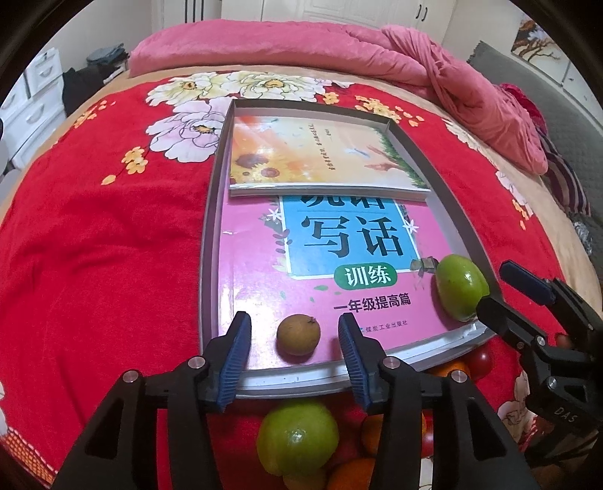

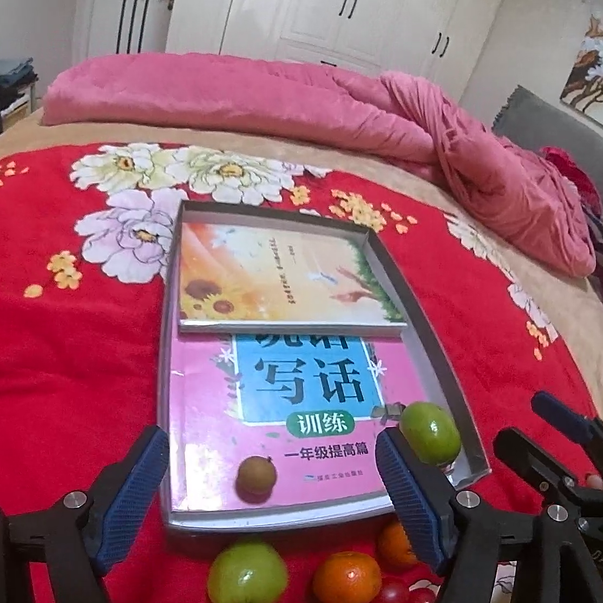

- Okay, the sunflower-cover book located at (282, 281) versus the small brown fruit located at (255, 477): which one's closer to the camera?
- The closer one is the small brown fruit.
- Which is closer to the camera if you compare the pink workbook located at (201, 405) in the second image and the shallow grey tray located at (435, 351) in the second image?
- Should be the pink workbook.
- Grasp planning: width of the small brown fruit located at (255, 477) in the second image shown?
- About 2.3 cm across.
